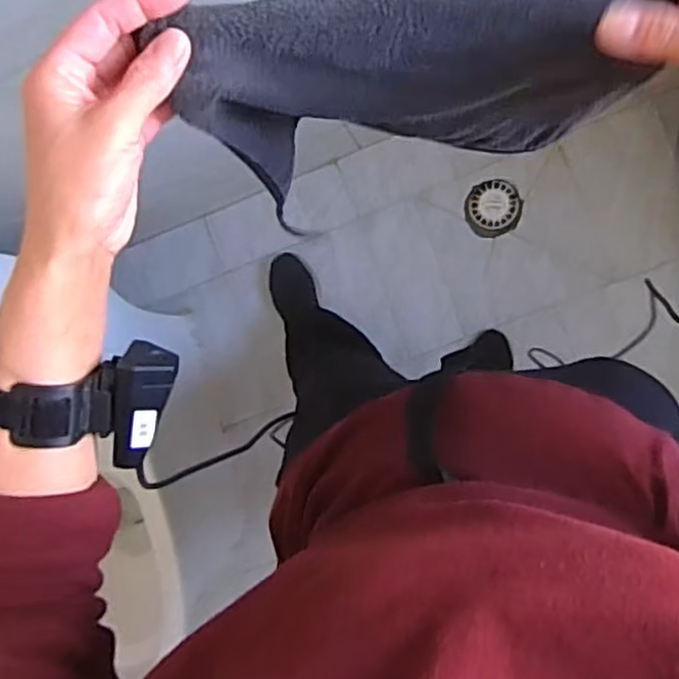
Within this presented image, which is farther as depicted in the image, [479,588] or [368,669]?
[479,588]

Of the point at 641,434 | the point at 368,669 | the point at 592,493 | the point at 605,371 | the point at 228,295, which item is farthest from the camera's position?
the point at 228,295

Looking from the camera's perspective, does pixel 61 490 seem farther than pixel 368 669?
Yes

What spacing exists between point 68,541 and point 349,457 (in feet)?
0.655

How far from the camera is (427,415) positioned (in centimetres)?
48.7

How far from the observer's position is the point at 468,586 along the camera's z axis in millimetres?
270

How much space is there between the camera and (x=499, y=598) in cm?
25.8

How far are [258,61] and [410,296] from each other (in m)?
0.988

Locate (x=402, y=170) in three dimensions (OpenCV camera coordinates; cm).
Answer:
(11.9, -31.8, 134.9)

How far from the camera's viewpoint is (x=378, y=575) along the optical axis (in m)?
0.298

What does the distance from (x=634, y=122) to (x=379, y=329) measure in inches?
23.53

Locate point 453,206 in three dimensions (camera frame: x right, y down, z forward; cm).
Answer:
(21.4, -24.8, 134.3)

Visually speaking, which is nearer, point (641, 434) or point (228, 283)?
point (641, 434)

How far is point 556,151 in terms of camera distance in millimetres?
1325

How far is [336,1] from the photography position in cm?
37.6

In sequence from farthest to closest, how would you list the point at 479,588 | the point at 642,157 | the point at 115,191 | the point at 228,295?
the point at 228,295 → the point at 642,157 → the point at 115,191 → the point at 479,588

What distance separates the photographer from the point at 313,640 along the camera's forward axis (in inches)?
10.51

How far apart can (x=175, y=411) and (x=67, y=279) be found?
1156mm

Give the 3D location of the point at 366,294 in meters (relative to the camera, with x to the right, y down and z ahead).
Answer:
(0.051, -0.087, 1.392)

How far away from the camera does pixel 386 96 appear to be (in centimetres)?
44.0

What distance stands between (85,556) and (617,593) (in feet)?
0.930

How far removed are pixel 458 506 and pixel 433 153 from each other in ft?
3.462

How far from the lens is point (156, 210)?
1408mm
